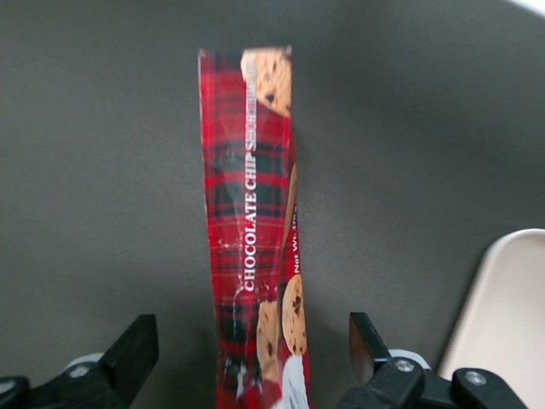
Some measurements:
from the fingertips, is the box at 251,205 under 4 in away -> Yes.
